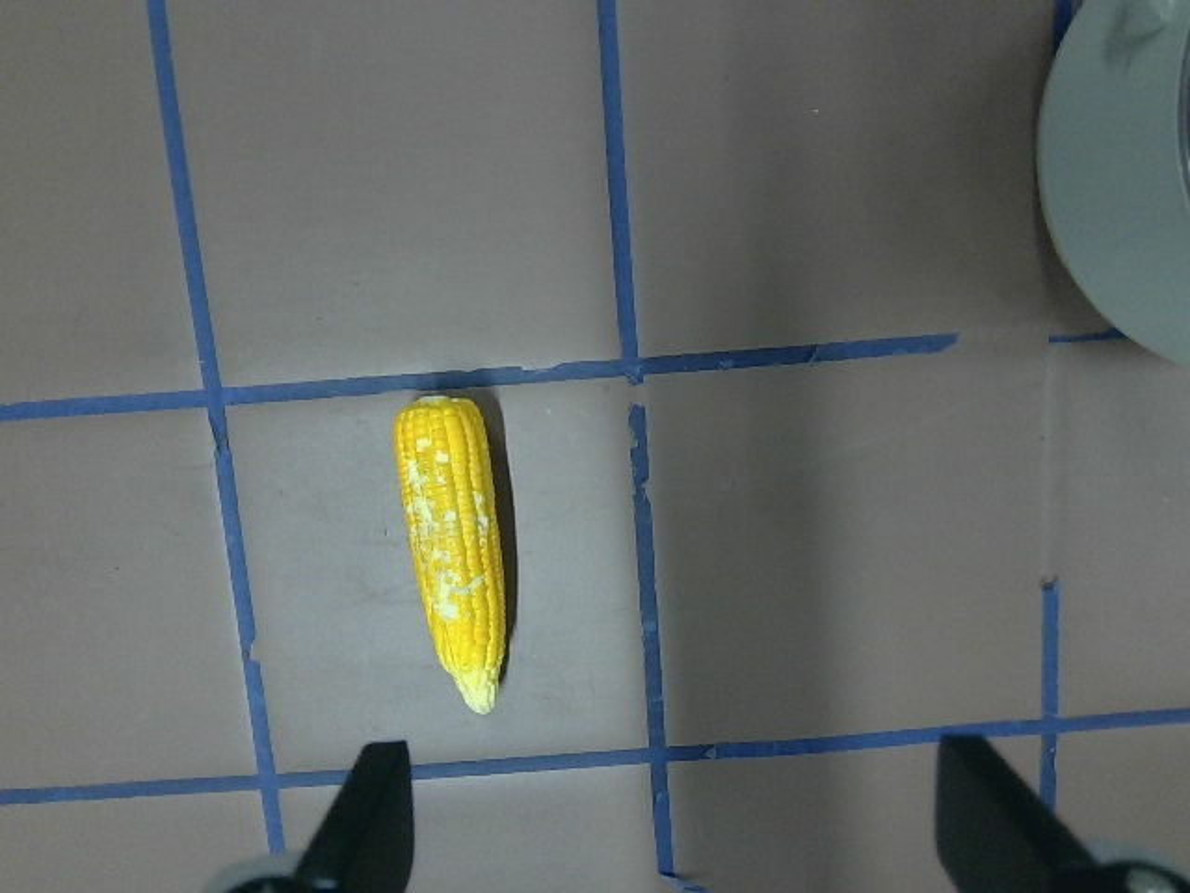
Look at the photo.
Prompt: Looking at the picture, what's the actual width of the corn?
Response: About 46 mm, judging by the image.

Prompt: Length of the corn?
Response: I make the corn about 182 mm.

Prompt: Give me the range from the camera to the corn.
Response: 445 mm from the camera.

